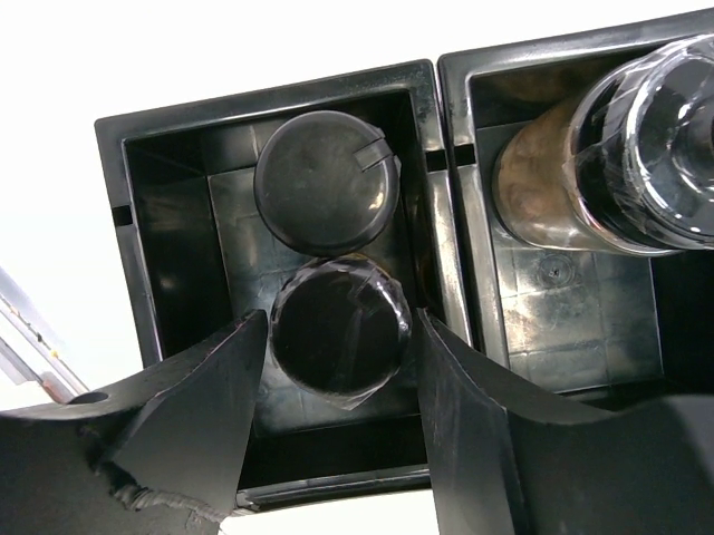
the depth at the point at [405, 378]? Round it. 9 inches
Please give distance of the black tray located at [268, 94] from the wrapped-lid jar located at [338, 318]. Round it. 3 inches
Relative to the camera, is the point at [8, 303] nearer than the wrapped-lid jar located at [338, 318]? nope
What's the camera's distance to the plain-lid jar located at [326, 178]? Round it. 5 inches
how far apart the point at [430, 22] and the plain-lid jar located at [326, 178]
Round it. 6 inches
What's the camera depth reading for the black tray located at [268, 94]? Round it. 6 inches
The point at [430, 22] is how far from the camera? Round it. 9 inches
